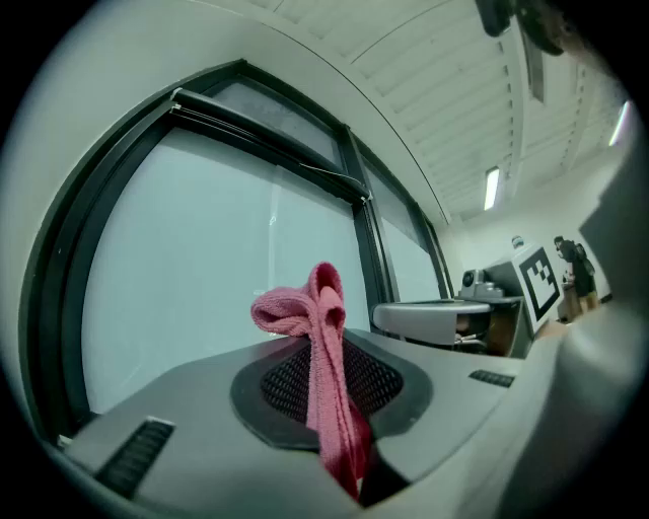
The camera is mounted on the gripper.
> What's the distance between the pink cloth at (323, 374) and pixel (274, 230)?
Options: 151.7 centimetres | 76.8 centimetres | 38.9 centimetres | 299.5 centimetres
38.9 centimetres
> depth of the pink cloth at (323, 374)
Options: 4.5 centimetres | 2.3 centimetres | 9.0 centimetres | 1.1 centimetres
9.0 centimetres
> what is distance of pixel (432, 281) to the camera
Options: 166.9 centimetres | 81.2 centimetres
166.9 centimetres
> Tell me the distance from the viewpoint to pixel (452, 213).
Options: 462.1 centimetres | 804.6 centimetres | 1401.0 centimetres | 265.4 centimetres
265.4 centimetres
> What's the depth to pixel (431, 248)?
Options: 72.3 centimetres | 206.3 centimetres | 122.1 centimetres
206.3 centimetres
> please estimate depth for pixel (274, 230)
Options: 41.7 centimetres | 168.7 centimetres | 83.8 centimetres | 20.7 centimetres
41.7 centimetres
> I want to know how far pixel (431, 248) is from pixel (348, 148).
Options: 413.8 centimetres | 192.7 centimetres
192.7 centimetres
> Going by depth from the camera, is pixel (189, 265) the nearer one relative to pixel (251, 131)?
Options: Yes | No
Yes
